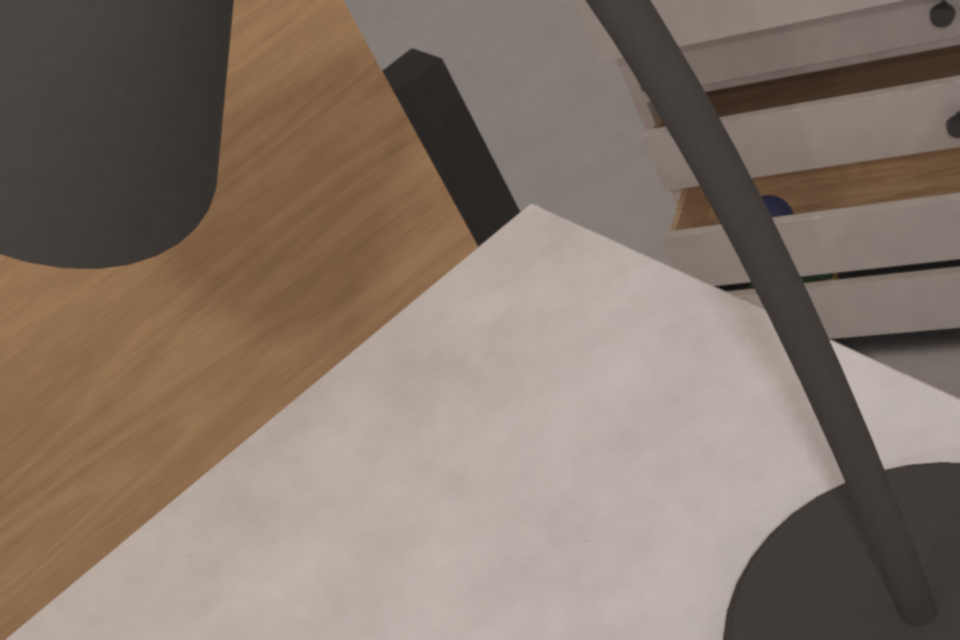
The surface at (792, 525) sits 19.0 inches from the camera.
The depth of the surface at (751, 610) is 18.3 inches.
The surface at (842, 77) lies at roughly 67.4 inches from the camera.
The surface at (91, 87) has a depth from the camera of 12.0 inches.
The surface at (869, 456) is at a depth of 15.1 inches.
